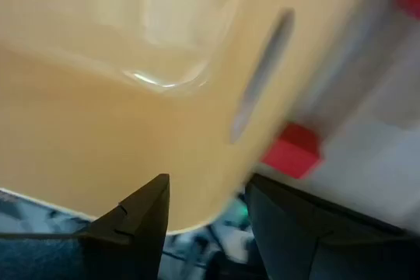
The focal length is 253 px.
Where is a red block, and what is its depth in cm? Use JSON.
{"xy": [292, 149], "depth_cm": 19.2}
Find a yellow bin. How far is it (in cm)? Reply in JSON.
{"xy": [91, 101], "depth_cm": 18.5}
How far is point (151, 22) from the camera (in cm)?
17.5
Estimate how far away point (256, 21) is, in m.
0.156
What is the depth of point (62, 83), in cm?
18.7
